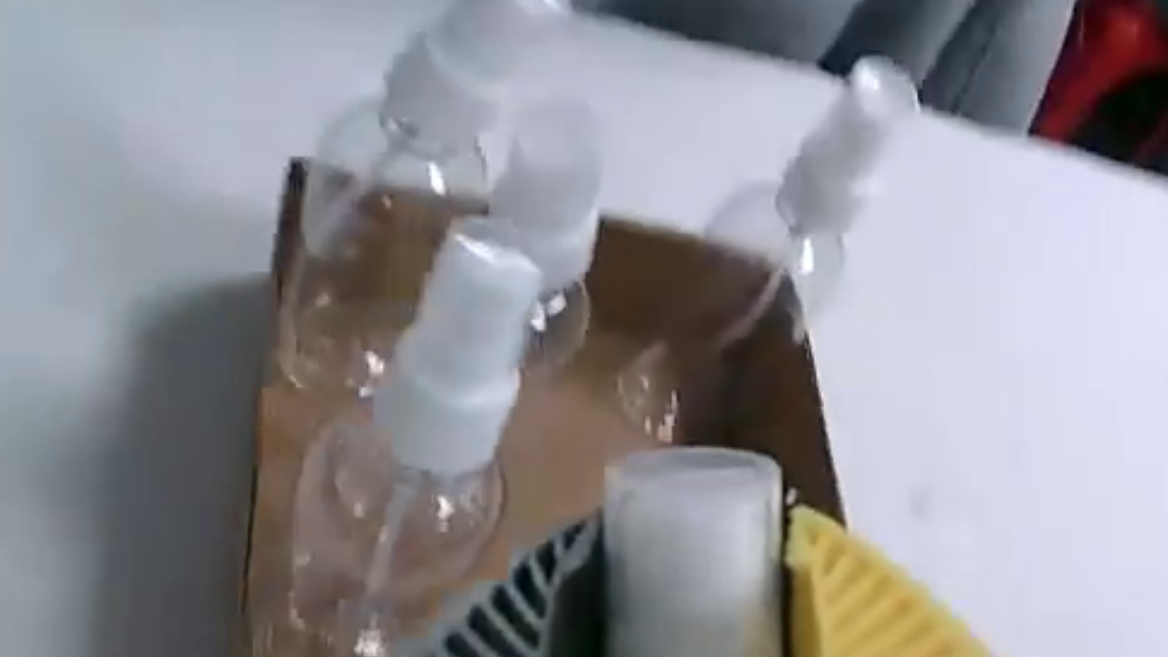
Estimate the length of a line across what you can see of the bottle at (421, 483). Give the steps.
True size: about 4.0 cm
Endpoints: (330, 425), (492, 529)
Size in the image = sqrt((492 - 330)^2 + (529 - 425)^2) = 193 px
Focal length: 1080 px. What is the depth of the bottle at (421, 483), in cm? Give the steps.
Depth = focal length * true size / size in the image = 1080 * 4.0 / 193 = 22.4 cm
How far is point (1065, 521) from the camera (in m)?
0.412
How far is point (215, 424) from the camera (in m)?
0.312
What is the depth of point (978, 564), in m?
0.383
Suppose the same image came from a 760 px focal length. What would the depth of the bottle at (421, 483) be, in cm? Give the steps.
Depth = focal length * true size / size in the image = 760 * 4.0 / 193 = 15.8 cm
